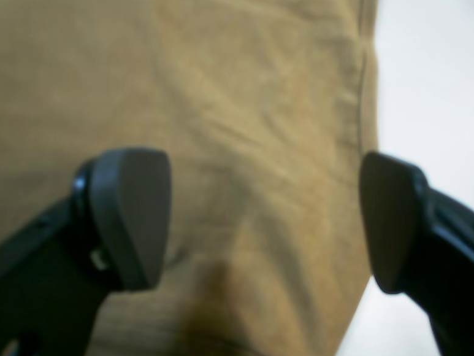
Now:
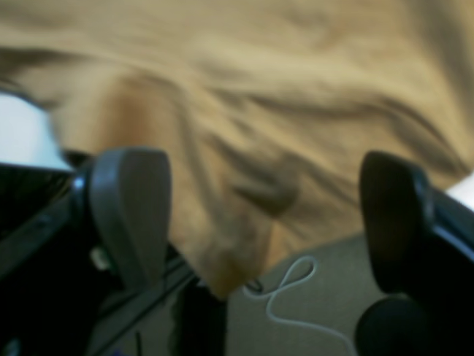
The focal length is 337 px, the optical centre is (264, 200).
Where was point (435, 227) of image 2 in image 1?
on the gripper
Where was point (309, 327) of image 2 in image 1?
out of view
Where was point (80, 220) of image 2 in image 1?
on the gripper
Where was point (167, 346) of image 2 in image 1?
out of view
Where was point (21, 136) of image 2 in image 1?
out of view
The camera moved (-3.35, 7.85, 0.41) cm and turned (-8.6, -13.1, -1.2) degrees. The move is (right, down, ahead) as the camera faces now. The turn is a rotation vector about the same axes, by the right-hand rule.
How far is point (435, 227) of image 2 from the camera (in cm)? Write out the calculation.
Same point in image 1: it moves with the camera, so can't triangulate
Estimated depth ≈ 6.8 cm
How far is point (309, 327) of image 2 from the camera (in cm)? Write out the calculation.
Same point in image 1: out of view, so can't triangulate
Estimated depth ≈ 86.5 cm
